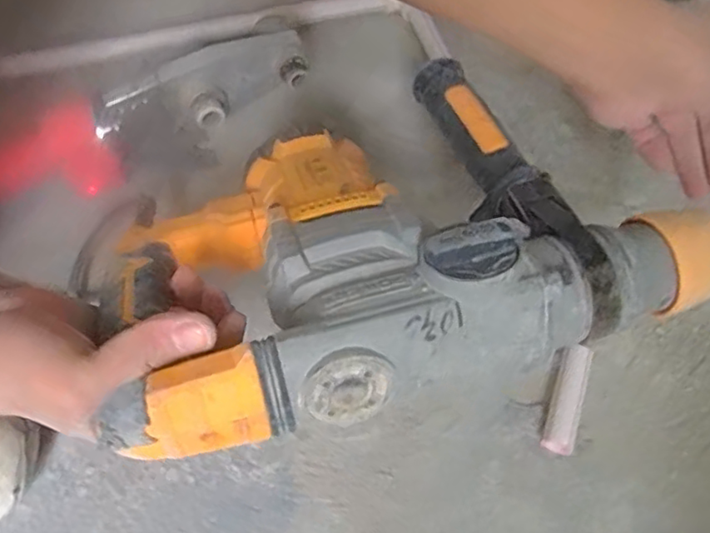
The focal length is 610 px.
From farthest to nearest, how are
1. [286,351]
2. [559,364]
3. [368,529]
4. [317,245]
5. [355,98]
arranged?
[355,98], [559,364], [368,529], [317,245], [286,351]

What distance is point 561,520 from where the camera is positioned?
1.302 feet

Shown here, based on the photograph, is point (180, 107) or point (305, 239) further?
point (180, 107)

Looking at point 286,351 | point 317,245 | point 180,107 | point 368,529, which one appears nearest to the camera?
point 286,351

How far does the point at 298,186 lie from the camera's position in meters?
0.38

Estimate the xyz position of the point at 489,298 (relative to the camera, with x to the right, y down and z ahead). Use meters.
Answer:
(0.064, 0.015, 0.292)

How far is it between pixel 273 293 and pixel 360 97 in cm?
33.5

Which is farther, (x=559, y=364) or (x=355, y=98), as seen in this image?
(x=355, y=98)

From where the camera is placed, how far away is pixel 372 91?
611mm

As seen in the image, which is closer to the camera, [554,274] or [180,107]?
[554,274]

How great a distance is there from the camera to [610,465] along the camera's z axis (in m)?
0.41

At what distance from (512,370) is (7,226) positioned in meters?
0.43

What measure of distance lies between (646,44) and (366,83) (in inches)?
13.08

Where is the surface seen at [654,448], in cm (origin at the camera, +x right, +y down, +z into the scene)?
(20.6, 12.5, 41.8)

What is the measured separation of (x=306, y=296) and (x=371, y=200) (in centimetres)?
7.8

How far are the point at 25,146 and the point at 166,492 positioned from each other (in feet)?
1.03

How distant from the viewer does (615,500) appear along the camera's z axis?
0.40 metres

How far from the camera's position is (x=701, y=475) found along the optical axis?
0.41m

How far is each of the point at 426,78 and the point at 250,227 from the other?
169 millimetres

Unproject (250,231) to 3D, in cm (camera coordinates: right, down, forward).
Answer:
(-6.7, -2.2, 39.2)

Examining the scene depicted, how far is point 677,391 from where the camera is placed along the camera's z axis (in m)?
0.44

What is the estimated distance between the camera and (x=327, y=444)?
1.408 feet

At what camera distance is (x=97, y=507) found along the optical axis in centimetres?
40.7
